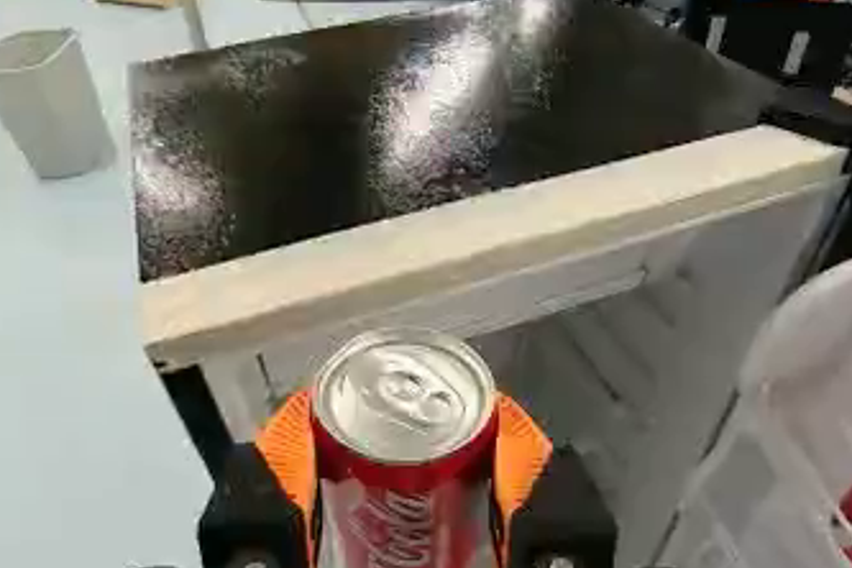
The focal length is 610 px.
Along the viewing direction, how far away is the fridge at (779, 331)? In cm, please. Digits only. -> 39.4
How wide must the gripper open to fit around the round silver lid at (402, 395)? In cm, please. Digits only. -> 5.4
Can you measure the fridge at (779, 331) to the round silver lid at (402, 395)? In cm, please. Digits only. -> 31.5
